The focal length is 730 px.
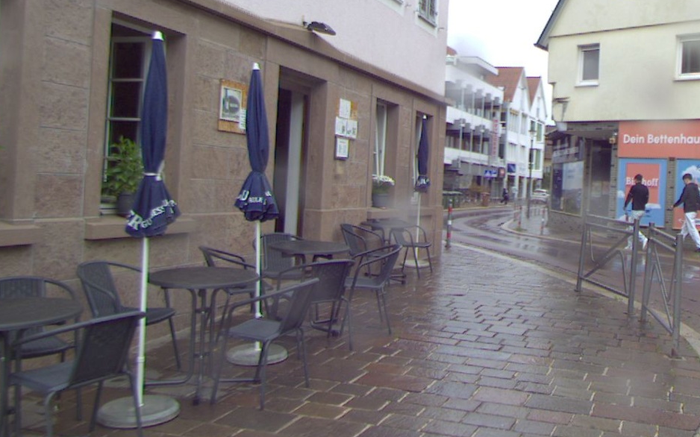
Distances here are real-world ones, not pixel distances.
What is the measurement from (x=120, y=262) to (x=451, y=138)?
67.3 m

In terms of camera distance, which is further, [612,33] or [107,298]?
[612,33]

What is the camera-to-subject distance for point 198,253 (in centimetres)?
670

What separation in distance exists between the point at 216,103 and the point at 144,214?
8.87 feet

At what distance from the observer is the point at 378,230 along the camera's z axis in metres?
10.4

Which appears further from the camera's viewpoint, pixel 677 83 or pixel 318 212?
pixel 677 83

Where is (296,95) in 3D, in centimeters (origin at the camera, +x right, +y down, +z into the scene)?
(-59, -140, 884)

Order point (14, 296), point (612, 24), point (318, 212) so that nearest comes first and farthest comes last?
1. point (14, 296)
2. point (318, 212)
3. point (612, 24)

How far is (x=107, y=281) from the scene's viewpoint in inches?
232

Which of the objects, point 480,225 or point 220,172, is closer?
point 220,172

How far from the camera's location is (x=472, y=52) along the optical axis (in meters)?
72.3

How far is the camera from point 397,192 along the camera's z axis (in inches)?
438

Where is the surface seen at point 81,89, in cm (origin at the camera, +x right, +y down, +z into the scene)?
(-183, -87, 552)

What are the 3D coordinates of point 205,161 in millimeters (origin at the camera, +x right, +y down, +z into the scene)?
(-1230, -492, 6794)

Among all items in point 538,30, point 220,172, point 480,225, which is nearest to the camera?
point 220,172

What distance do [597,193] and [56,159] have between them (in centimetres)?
2047

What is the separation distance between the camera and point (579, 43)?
67.8 ft

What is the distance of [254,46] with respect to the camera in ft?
24.2

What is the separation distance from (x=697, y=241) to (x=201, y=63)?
40.9ft

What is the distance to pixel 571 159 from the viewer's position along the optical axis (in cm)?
2492

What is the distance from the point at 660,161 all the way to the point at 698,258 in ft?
15.0

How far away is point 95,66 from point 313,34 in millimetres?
3372

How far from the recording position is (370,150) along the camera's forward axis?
1081 centimetres
